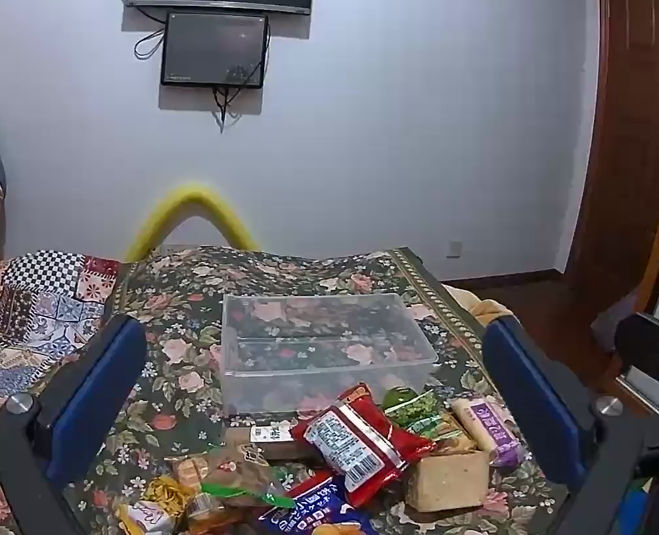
How far off is the spot at pixel (314, 93) from whoever took this picture in m? Roughly is fine. Tell me briefly.
It's 1.5 metres away.

From the camera, how far is the spot at pixel (75, 115) in m? Roughly is fine. Tell me briefly.
The spot at pixel (75, 115) sits about 1.3 metres away.

Can you tell if the spot at pixel (96, 67) is more than 2.3 metres away from the camera?
no

Which one's nearer, the spot at pixel (285, 421) or the spot at pixel (195, 207)? Tell me briefly.
It's the spot at pixel (285, 421).

